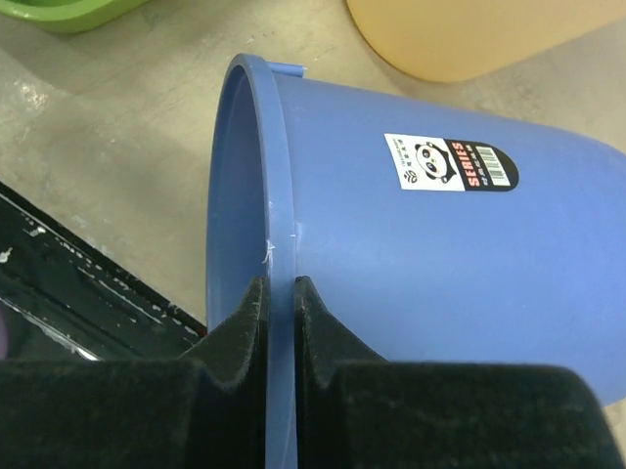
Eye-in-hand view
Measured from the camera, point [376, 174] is 16.0 centimeters away.
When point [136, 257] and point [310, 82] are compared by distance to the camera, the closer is point [310, 82].
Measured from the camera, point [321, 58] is 40.2 centimeters away.
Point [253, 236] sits 29.0 centimeters from the camera.
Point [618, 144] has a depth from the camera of 54.1 centimeters.
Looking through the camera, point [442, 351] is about 15.8 centimeters away.
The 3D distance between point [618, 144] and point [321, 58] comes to 39.5 centimeters.
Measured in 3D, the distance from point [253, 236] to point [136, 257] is 12.2 centimeters.
